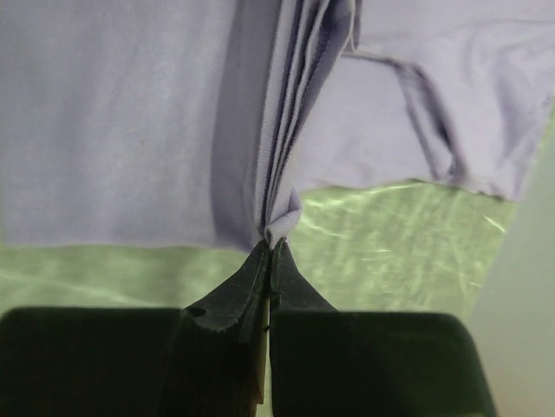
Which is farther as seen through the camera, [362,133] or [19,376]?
[362,133]

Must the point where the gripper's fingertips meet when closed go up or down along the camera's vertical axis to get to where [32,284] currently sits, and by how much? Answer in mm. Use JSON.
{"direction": "down", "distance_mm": 25}

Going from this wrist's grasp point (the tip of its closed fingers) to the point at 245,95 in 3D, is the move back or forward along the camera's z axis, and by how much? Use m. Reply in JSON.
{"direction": "forward", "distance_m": 0.036}

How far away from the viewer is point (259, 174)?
0.151 meters

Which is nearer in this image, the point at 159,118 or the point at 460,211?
the point at 159,118

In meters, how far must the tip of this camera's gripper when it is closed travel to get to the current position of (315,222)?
0.128

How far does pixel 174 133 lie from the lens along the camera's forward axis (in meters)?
0.191

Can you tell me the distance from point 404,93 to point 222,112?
14.3cm

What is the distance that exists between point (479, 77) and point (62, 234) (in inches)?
12.49

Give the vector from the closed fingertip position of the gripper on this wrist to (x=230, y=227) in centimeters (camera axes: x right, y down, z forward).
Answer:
(-2.9, -0.5, 6.8)

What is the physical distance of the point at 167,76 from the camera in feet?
0.586

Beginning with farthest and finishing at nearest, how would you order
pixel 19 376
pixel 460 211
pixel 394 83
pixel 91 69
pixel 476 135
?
pixel 460 211 > pixel 476 135 > pixel 394 83 > pixel 91 69 > pixel 19 376

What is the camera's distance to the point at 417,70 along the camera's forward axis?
0.804 ft

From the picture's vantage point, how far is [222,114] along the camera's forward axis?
0.629 ft

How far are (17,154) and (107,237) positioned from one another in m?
0.061

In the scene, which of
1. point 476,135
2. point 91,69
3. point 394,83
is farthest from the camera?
point 476,135

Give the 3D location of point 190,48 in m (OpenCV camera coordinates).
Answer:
(-0.049, -0.083, 0.177)

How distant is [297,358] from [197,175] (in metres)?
0.183

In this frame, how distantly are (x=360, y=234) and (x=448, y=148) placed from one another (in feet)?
0.342

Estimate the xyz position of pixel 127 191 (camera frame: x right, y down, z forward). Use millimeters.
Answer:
(-88, -9, 192)

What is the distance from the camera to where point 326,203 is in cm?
27.1

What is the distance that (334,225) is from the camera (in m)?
0.285

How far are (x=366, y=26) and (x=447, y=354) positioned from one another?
0.223m

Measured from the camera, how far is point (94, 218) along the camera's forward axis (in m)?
0.190

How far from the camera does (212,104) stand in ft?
0.625

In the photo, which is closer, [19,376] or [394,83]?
[19,376]

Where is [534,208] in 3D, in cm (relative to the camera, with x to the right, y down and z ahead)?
(30.5, 0.3, 41.1)
